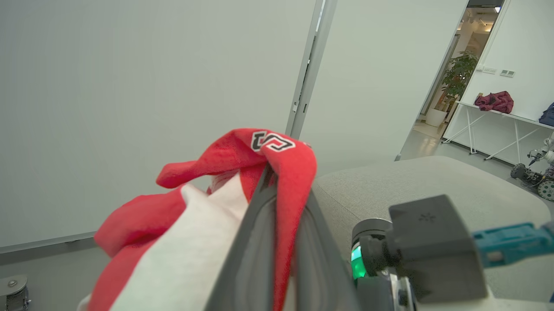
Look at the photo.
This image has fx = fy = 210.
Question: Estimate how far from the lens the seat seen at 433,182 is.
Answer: About 71.2cm

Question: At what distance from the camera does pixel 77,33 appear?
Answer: About 39.5cm

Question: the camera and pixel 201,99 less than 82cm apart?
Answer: Yes

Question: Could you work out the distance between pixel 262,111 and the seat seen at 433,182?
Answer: About 63.0cm

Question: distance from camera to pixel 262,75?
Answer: About 66.4cm

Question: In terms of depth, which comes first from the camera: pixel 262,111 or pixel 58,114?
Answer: Pixel 58,114

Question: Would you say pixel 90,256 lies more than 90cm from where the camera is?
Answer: No

